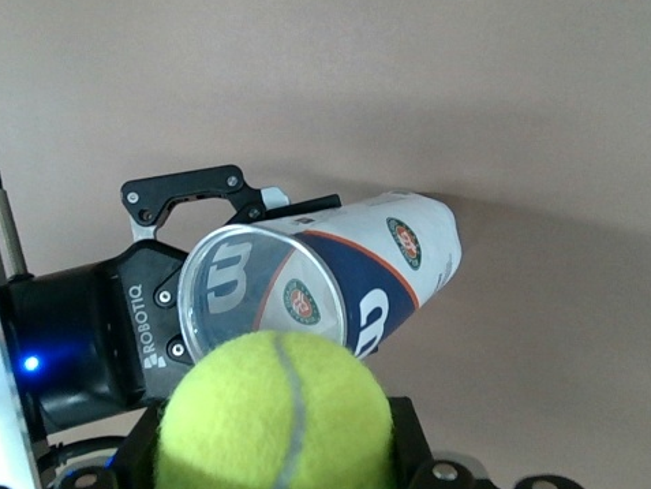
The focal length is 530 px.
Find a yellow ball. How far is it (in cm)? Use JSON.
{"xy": [276, 443], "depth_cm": 11.4}
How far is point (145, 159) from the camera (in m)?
0.524
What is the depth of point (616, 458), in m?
0.345
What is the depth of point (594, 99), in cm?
31.1
